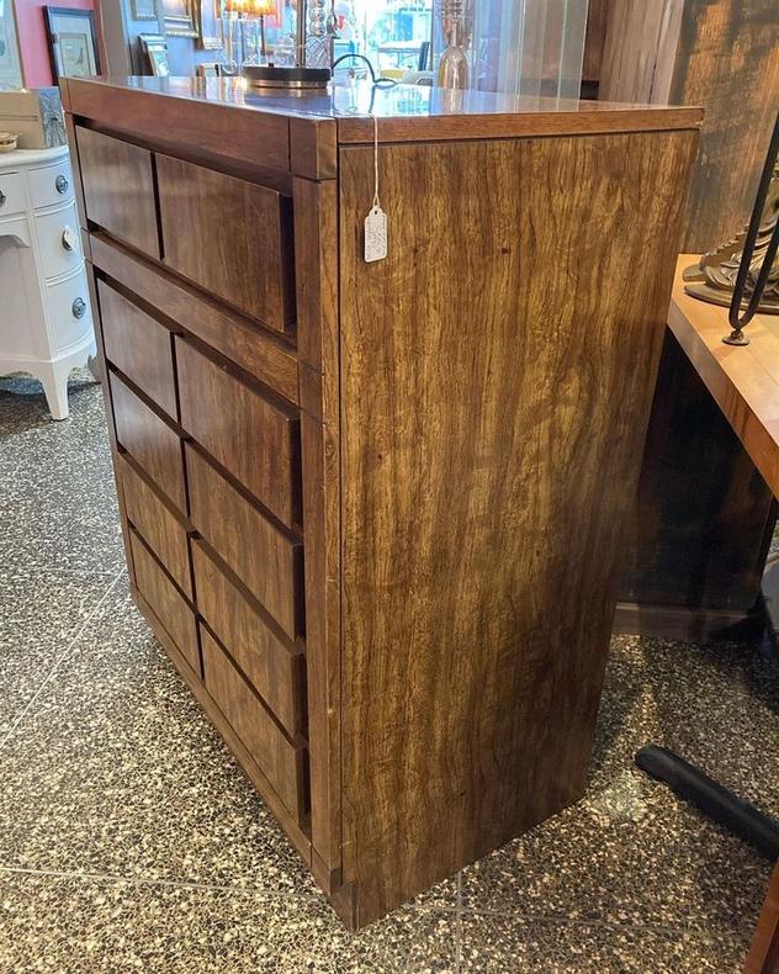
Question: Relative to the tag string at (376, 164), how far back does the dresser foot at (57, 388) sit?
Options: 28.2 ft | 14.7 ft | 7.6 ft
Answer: 7.6 ft

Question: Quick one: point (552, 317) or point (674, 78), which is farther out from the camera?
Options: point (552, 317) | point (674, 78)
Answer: point (674, 78)

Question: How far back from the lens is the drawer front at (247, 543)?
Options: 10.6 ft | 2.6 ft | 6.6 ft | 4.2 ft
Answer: 6.6 ft

